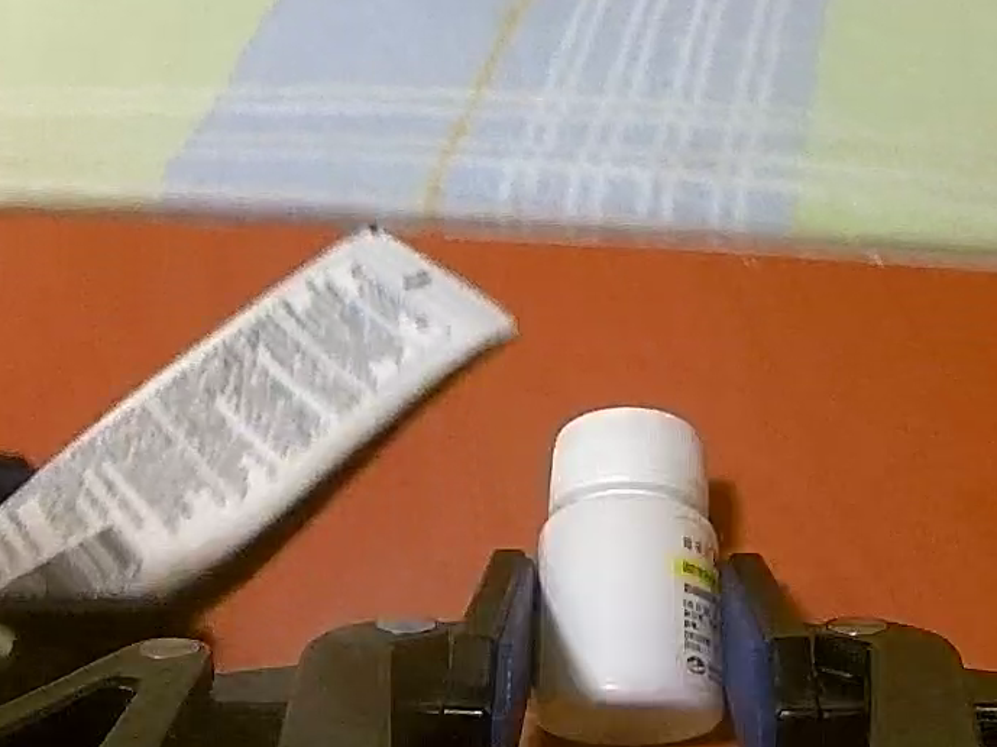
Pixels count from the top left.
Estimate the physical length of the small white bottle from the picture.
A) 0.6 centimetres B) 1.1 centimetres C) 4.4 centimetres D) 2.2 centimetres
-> C
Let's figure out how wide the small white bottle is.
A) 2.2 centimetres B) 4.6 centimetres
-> A
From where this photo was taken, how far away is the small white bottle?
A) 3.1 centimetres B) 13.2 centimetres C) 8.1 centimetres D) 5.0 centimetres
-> B
